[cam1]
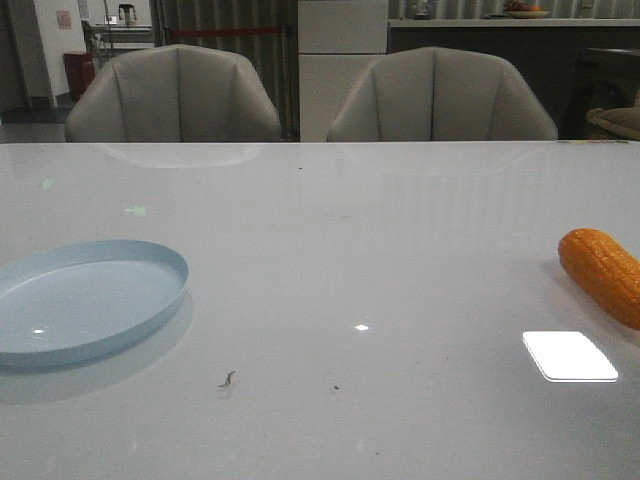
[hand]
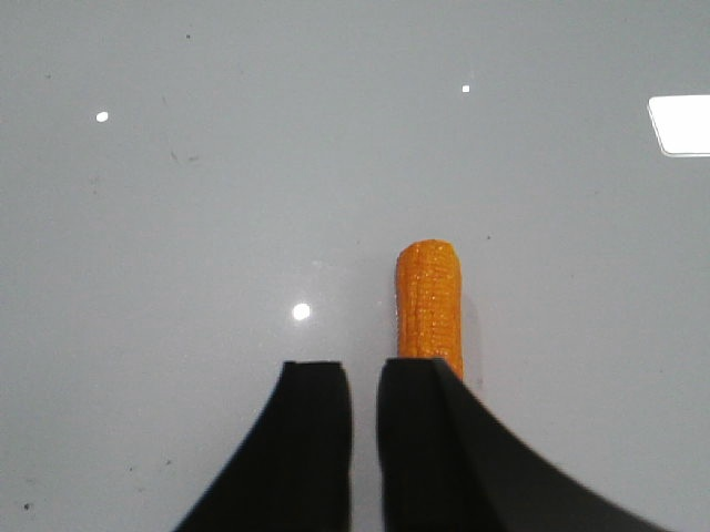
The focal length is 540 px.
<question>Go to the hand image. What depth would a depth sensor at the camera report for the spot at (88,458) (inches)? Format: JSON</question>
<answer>{"result_in": 13.6}</answer>
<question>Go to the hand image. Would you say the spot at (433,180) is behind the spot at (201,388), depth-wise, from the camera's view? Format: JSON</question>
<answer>{"result": true}</answer>
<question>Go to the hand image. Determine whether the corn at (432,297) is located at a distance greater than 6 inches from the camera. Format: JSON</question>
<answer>{"result": true}</answer>
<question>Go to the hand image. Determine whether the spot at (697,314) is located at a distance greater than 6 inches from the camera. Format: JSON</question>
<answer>{"result": true}</answer>
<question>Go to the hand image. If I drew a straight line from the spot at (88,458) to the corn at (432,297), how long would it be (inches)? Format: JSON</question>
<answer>{"result_in": 9.3}</answer>
